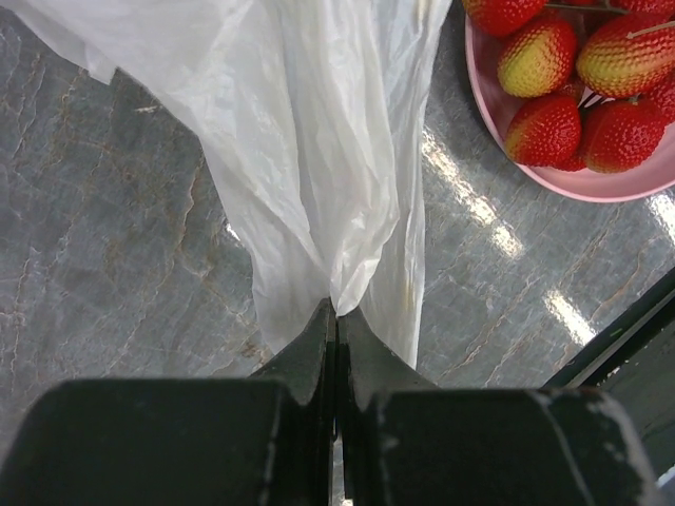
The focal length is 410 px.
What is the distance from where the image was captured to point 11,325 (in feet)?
0.82

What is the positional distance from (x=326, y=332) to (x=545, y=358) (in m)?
0.26

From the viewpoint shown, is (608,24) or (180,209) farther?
(180,209)

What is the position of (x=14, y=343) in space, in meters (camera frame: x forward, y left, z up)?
(0.253, 0.204, -0.055)

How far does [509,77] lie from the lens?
205 mm

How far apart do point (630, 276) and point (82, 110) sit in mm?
380

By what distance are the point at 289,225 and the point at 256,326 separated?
0.425ft

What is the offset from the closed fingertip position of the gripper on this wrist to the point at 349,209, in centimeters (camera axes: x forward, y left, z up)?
(-0.5, -0.4, 3.4)

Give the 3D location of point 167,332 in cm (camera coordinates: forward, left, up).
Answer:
(26.5, 11.4, -5.0)

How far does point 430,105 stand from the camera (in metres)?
0.25

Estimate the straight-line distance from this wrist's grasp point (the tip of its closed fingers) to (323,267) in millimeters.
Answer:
16

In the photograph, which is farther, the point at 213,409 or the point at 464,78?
the point at 464,78

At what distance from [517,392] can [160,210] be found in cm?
24.9

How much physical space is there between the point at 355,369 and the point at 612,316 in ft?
1.00

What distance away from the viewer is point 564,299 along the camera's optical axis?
0.987 feet

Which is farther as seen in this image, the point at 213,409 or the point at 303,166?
the point at 303,166

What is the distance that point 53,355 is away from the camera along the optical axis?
0.848 feet

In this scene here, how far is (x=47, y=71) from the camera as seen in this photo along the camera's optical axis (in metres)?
0.22

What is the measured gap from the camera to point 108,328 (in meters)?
0.26

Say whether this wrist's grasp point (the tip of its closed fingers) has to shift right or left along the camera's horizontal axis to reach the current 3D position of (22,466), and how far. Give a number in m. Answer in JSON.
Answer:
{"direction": "left", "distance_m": 0.022}

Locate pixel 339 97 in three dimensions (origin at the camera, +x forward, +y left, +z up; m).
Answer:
(0.144, 0.002, 0.055)

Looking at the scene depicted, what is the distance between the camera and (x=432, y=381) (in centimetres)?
30.2

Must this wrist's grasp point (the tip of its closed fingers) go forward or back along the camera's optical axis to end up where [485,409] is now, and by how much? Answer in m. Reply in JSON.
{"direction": "back", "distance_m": 0.117}

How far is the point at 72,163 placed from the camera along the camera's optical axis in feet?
0.77

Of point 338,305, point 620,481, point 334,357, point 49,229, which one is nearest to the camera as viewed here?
point 620,481

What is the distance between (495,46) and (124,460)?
0.872 ft

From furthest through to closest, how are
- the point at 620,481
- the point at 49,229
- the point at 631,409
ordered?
the point at 631,409
the point at 49,229
the point at 620,481
